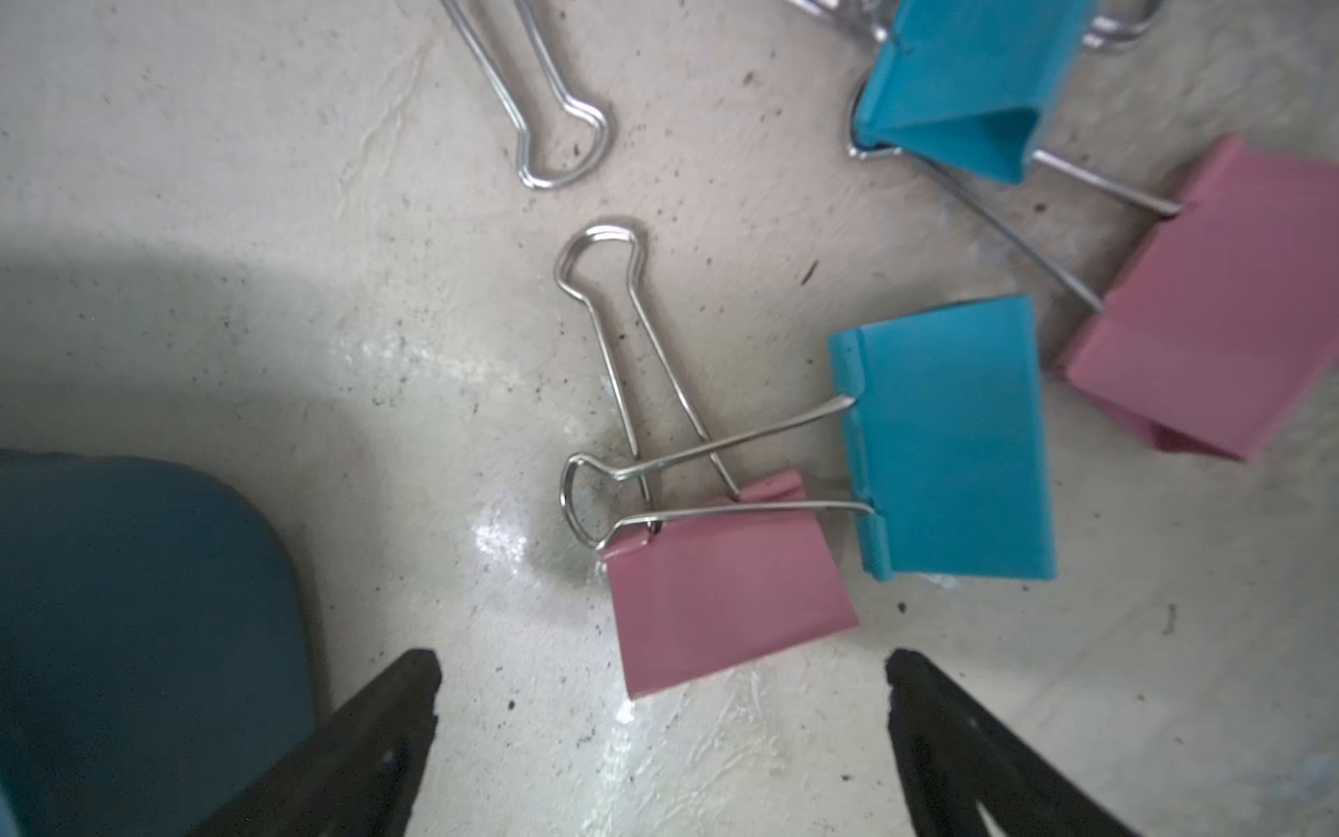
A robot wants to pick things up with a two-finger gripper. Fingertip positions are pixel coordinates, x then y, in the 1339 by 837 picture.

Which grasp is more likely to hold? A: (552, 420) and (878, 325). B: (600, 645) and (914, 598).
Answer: B

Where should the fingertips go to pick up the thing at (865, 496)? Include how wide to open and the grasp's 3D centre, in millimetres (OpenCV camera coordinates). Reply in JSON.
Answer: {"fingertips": [[759, 365], [861, 618]], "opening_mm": 62, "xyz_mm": [35, 18, 109]}

